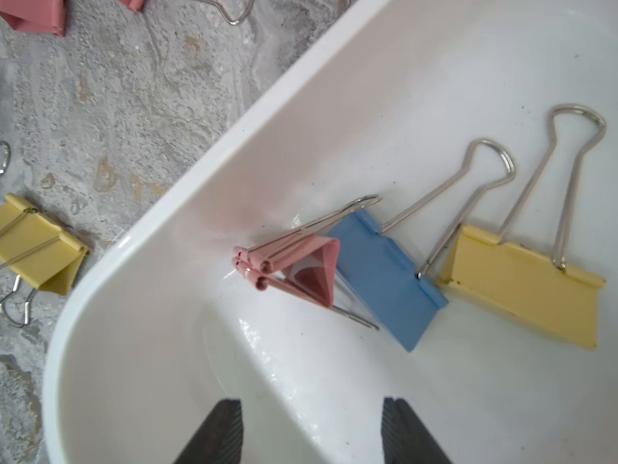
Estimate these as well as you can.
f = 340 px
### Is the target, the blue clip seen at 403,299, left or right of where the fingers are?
right

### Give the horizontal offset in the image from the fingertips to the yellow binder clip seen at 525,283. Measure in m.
right 0.074 meters

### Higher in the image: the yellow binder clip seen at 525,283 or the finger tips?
the yellow binder clip seen at 525,283

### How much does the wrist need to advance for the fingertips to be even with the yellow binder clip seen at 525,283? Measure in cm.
approximately 3.8 centimeters

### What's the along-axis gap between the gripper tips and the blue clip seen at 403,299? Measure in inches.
approximately 1.6 inches

